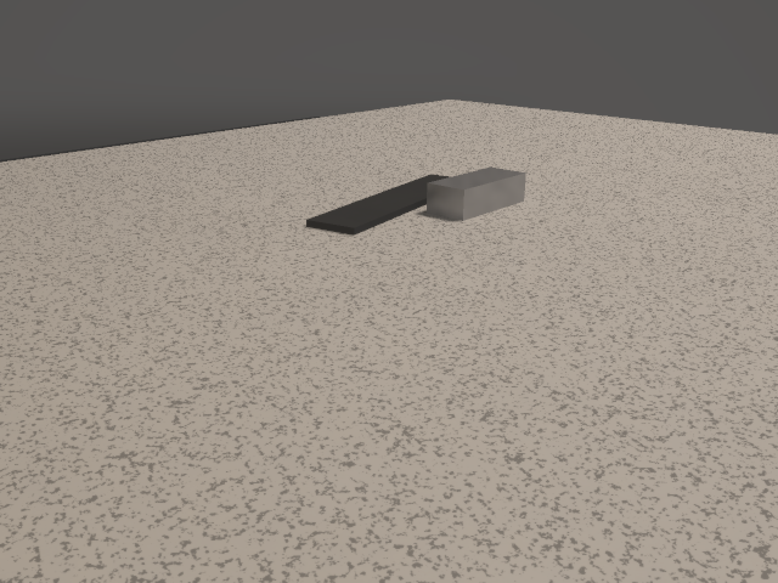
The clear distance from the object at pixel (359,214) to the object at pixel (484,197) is 0.9 centimeters.
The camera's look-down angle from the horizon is 20 deg.
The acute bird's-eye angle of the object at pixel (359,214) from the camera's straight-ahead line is 30 deg.
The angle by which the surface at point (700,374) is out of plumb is 90 deg.
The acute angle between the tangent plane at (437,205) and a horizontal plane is 90 deg.
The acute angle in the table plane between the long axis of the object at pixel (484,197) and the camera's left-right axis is 50 deg.
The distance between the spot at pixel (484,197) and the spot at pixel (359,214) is 6.9 centimeters.
